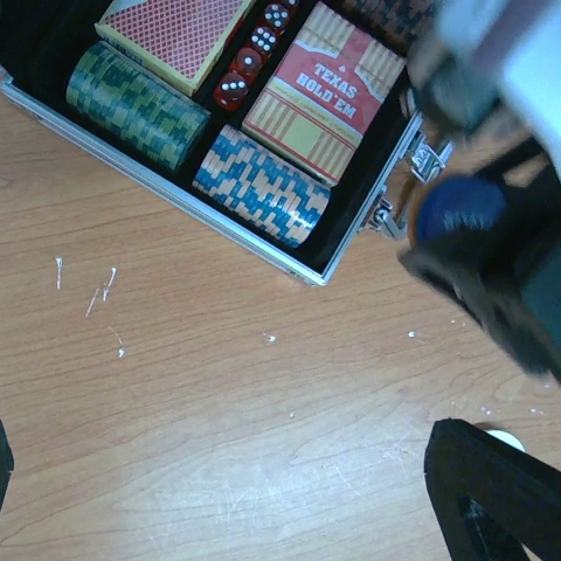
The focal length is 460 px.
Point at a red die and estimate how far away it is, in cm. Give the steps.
Pixel: (233, 88)
Opposite edges: (222, 105), (241, 76)
Size in pixels = √((241 - 222)² + (105 - 76)²) = 35 px
True size ≈ 2.0 cm
Distance from the camera = focal length · true size / size in pixels = 460 · 2.0 / 35 = 26.3 cm
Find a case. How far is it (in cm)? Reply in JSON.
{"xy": [29, 43], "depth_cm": 23.1}
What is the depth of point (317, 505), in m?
0.285
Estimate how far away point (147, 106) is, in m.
0.235
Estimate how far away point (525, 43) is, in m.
0.108
